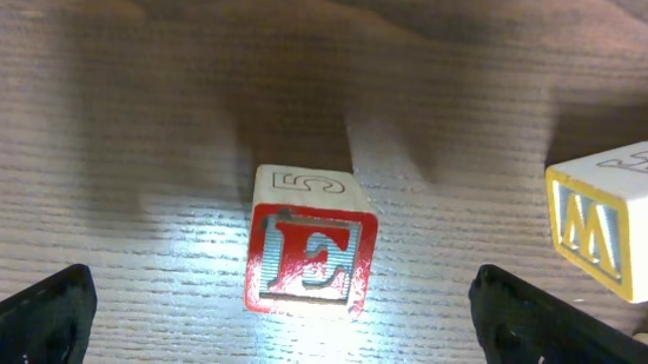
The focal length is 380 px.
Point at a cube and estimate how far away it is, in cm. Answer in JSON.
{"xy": [599, 185], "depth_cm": 10.0}
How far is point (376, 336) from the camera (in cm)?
13.5
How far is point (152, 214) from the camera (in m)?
0.122
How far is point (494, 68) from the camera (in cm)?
11.2
